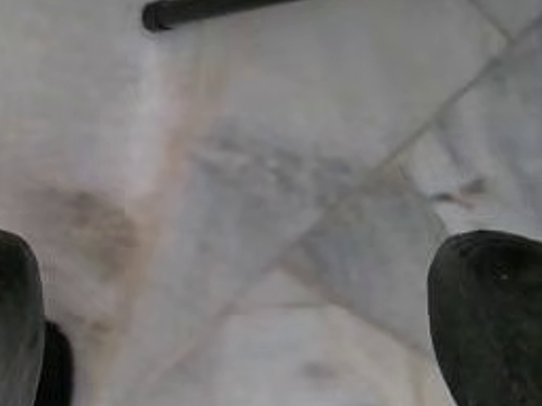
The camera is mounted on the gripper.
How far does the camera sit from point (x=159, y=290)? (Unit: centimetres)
66.0
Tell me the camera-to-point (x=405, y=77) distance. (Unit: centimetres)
70.4
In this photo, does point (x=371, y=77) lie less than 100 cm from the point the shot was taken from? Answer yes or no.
yes
